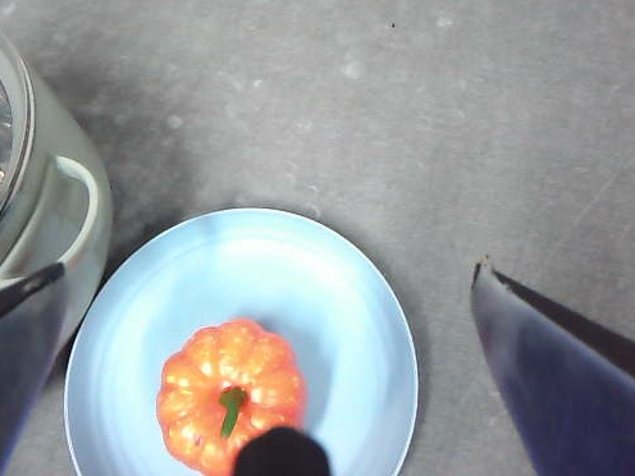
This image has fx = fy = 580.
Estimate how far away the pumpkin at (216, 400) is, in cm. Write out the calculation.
Physical size ≈ 7.6 cm
Edge pixels: (164, 437), (291, 348)
Size in the image = √((291 - 164)² + (437 - 348)²) = 155 px
Depth = focal length × physical size / size in the image = 580 × 7.6 / 155 = 28.4 cm
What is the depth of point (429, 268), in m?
0.371
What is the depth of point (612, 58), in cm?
43.6
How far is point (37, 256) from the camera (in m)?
0.281
